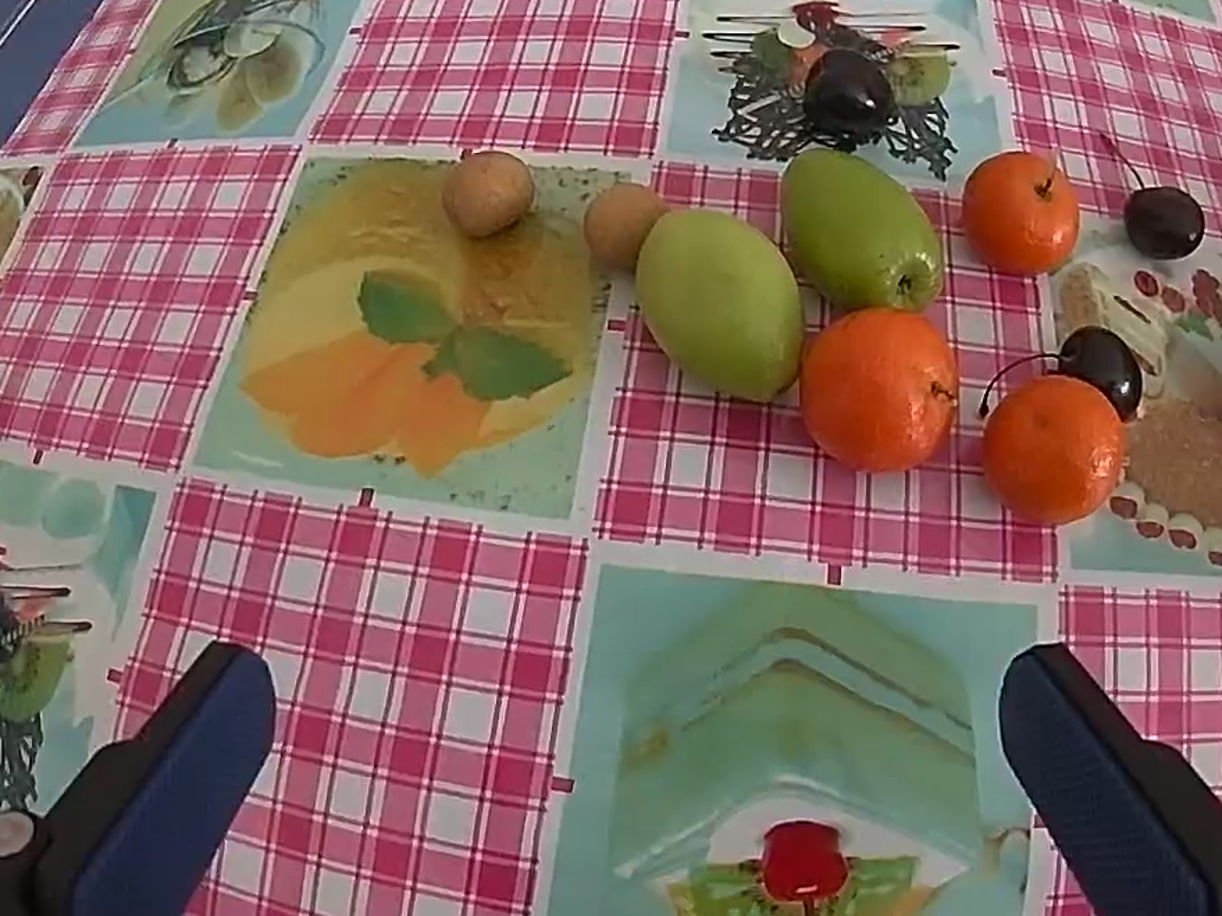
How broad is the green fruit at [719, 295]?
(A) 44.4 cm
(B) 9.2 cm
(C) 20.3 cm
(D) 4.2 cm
D

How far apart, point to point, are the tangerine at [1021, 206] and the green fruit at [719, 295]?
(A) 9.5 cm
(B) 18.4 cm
A

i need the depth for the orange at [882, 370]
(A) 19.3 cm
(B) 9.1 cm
A

